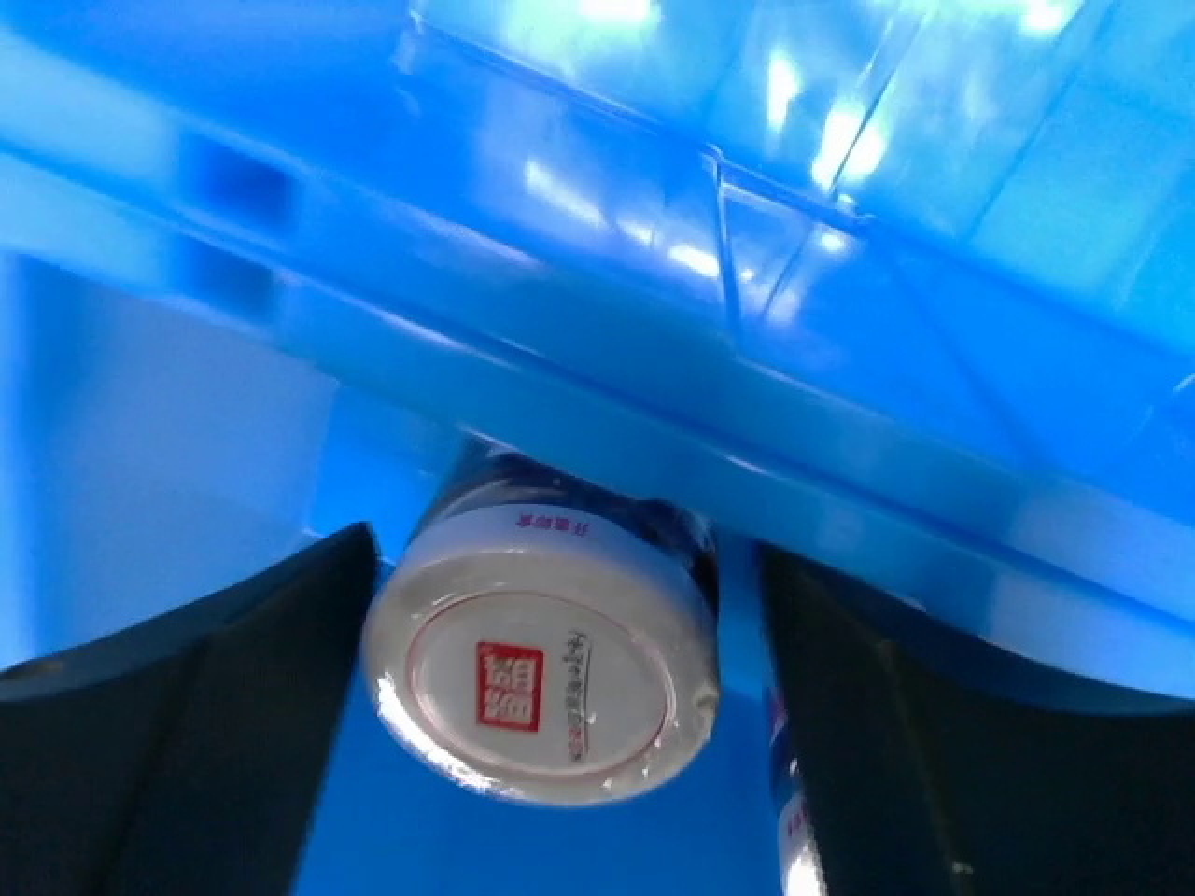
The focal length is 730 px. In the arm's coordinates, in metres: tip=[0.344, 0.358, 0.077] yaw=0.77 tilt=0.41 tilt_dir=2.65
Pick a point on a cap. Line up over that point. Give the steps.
Cap: pixel (542, 648)
Where the gripper would land: (567, 540)
Offset right in the image ≈ 0.002 m
Offset up in the image ≈ 0.002 m
Image right, in the arm's axes = (cos(yaw), sin(yaw)) = (cos(0.77), sin(0.77)) = (0.718, 0.696)
Image up, in the arm's axes = (-sin(yaw), cos(yaw)) = (-0.696, 0.718)
Move = offset right × image right + offset up × image up = 0.002 × (0.718, 0.696) + 0.002 × (-0.696, 0.718) = (0.000, 0.003) m
New position = tip + move = (0.344, 0.358) + (0.000, 0.003) = (0.344, 0.361) m
Length of the move = √(0.000² + 0.003²) = 0.003 m
Lined up to begin with (within 0.02 m)? 0.003 < 0.02, so yes
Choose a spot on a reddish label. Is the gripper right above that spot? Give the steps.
Reddish label: pixel (508, 671)
Where the gripper would land: (567, 540)
Offset right in the image ≈ -0.004 m
Offset up in the image ≈ -0.004 m
Image right, in the arm's axes = (cos(yaw), sin(yaw)) = (cos(0.77), sin(0.77)) = (0.718, 0.696)
Image up, in the arm's axes = (-sin(yaw), cos(yaw)) = (-0.696, 0.718)
Move = offset right × image right + offset up × image up = -0.004 × (0.718, 0.696) + (-0.004) × (-0.696, 0.718) = (0.000, -0.006) m
New position = tip + move = (0.344, 0.358) + (0.000, -0.006) = (0.344, 0.352) m
Length of the move = √(0.000² + (-0.006)²) = 0.006 m
Lined up (within 0.02 m)? 0.006 < 0.02, so yes
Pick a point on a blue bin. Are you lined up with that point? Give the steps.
Blue bin: pixel (243, 172)
Where the gripper would land: (567, 540)
Offset right in the image ≈ -0.024 m
Offset up in the image ≈ 0.075 m
Image right, in the arm's axes = (cos(yaw), sin(yaw)) = (cos(0.77), sin(0.77)) = (0.718, 0.696)
Image up, in the arm's axes = (-sin(yaw), cos(yaw)) = (-0.696, 0.718)
Move = offset right × image right + offset up × image up = -0.024 × (0.718, 0.696) + 0.075 × (-0.696, 0.718) = (-0.069, 0.037) m
New position = tip + move = (0.344, 0.358) + (-0.069, 0.037) = (0.275, 0.395) m
Length of the move = √((-0.069)² + 0.037²) = 0.078 m
Lined up (within 0.02 m)? 0.078 ≥ 0.02, so no
